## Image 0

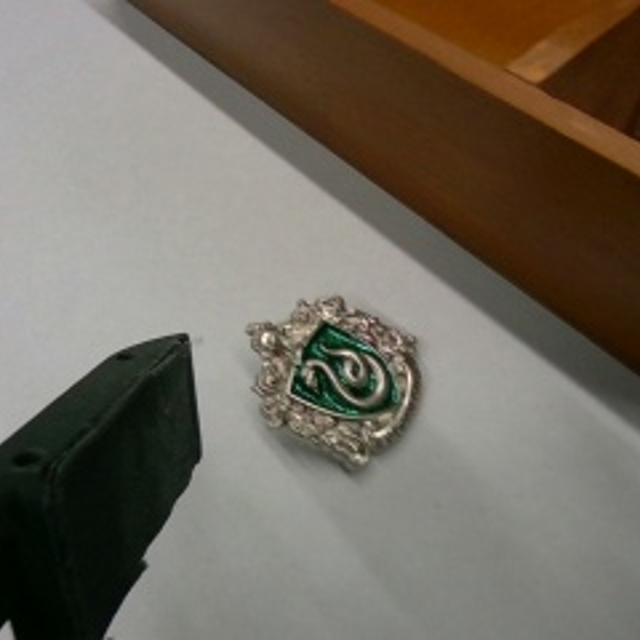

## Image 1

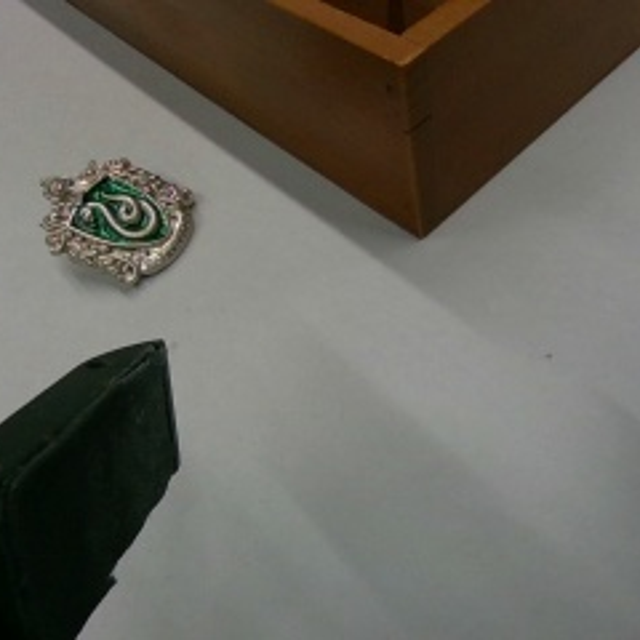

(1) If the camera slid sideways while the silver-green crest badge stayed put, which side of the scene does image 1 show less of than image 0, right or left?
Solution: left
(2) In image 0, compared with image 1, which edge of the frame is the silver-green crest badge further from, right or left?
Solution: left
